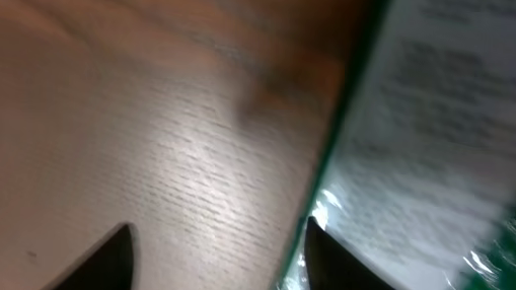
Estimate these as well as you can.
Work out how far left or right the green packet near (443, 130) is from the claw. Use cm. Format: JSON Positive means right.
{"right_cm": 7.8}

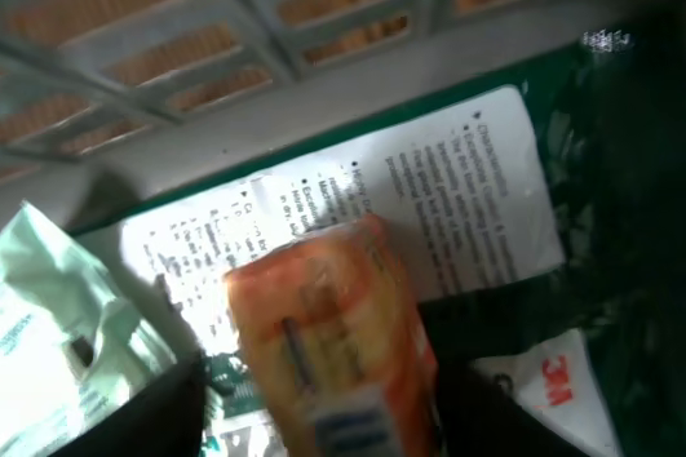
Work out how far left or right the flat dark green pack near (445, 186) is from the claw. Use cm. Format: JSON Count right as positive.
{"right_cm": 3.6}

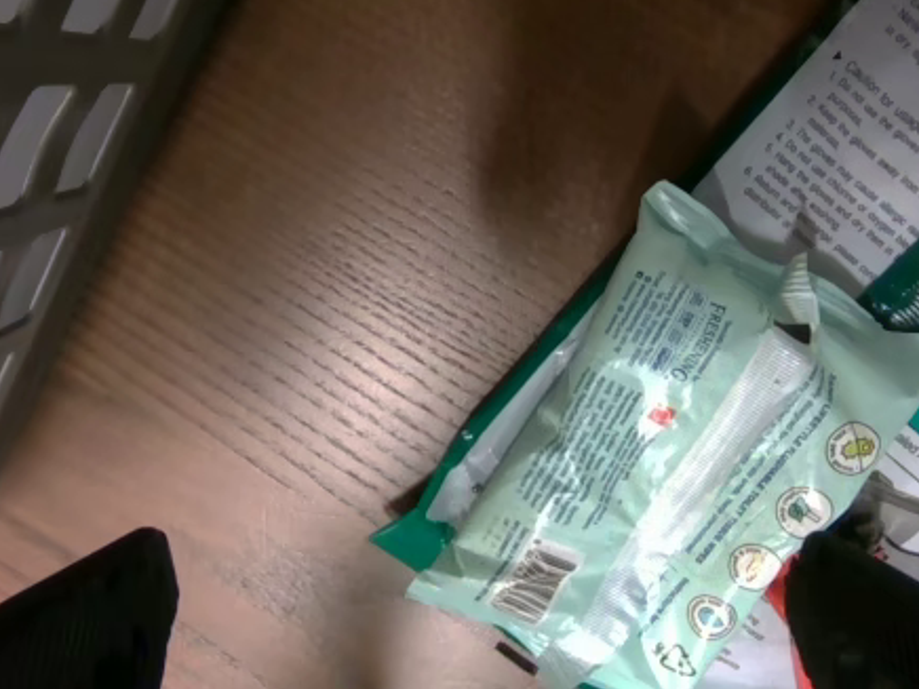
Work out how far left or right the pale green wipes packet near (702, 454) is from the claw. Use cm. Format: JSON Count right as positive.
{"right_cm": 5.6}

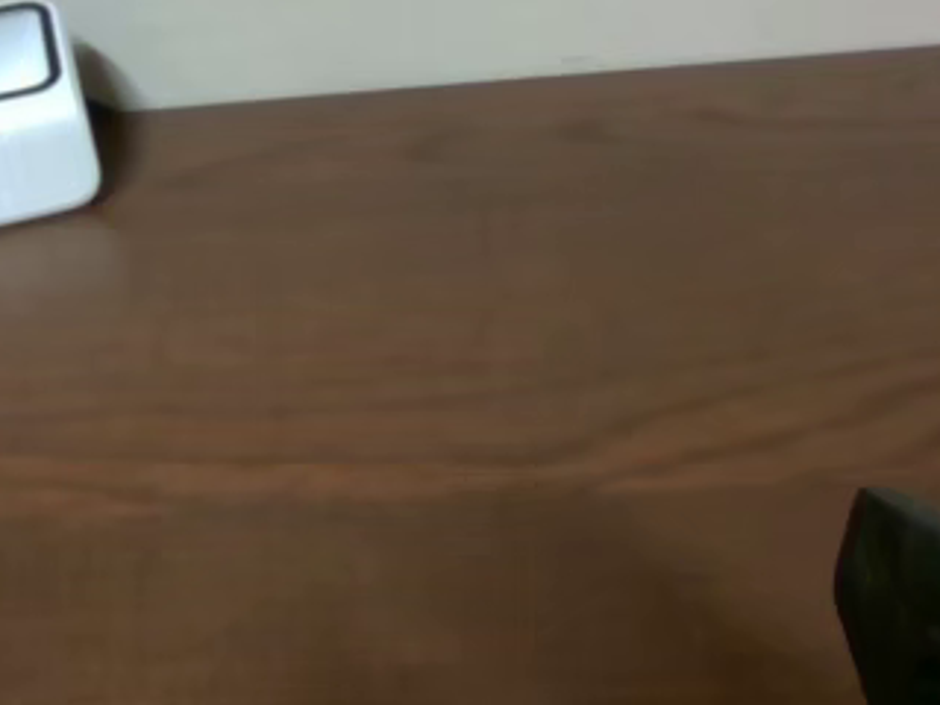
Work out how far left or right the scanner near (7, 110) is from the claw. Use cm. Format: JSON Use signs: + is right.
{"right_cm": -17.2}

